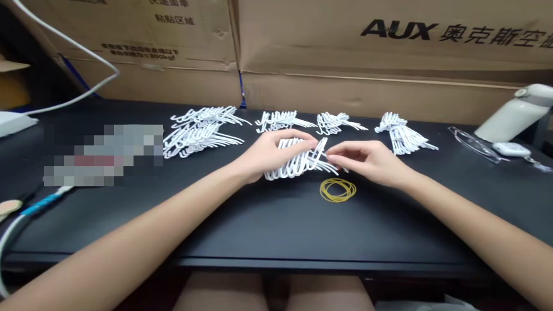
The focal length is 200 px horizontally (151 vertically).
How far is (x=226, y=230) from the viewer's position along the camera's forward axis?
293 mm

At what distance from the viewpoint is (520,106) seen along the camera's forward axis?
1.062ft

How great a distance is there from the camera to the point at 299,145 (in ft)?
0.88

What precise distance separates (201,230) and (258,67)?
396 millimetres

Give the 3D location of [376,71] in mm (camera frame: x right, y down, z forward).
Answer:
(216, -241, 371)

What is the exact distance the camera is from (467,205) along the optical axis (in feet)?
0.70

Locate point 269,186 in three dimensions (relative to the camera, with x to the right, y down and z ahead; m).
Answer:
(-0.009, 0.065, 0.338)

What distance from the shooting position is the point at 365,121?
0.46m

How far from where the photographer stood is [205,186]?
247 mm

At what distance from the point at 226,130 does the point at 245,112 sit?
0.13 meters

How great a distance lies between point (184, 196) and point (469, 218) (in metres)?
0.31

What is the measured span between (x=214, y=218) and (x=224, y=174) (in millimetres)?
103

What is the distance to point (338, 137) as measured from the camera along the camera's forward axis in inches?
16.23

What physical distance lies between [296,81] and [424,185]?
36.5cm

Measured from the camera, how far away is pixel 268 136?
0.940 ft

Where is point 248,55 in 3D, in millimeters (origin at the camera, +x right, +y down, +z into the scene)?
(-60, -275, 387)

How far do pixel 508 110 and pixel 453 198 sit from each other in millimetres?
376

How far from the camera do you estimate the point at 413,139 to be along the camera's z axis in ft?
1.12
